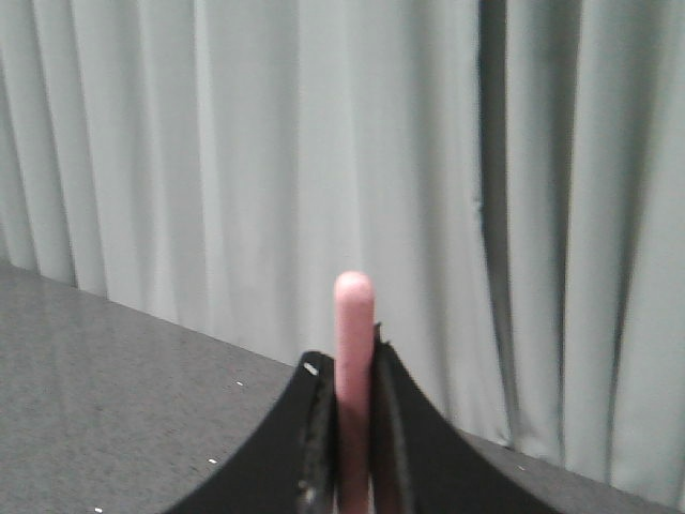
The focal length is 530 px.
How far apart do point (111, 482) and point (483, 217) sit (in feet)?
1.71

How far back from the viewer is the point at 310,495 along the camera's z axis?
0.07 meters

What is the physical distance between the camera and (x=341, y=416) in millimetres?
99

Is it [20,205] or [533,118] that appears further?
[20,205]

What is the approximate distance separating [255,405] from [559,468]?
0.40 m

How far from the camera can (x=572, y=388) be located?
2.012 ft

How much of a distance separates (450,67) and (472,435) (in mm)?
465

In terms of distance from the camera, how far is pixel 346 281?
95mm

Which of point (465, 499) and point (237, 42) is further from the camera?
point (237, 42)

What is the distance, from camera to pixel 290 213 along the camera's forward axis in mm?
783

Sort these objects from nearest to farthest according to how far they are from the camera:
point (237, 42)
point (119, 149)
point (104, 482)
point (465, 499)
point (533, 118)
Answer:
1. point (465, 499)
2. point (533, 118)
3. point (104, 482)
4. point (237, 42)
5. point (119, 149)

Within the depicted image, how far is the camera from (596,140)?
524mm

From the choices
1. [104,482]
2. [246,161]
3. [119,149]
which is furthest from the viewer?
[119,149]

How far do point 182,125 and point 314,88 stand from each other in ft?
0.85

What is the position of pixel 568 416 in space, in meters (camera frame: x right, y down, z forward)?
(0.269, 0.201, 0.623)

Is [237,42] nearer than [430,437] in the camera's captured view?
No

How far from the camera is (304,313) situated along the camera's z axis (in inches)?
32.17

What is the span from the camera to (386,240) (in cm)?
69.1

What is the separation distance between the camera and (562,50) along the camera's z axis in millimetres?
539

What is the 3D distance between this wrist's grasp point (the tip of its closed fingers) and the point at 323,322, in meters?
0.69

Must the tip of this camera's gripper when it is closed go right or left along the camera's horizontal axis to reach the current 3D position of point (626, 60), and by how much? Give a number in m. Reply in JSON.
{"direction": "right", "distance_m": 0.268}

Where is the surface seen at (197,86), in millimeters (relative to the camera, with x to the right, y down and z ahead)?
(-215, -240, 803)

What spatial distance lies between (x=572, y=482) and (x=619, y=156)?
375 millimetres

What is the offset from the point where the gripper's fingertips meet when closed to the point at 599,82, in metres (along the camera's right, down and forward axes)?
(0.247, -0.187, 0.393)

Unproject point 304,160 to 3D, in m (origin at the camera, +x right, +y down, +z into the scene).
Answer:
(-0.048, -0.118, 0.735)

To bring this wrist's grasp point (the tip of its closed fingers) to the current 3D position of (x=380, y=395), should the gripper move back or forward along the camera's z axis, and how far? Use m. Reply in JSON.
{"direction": "back", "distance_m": 0.024}

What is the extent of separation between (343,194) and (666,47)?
1.286 feet
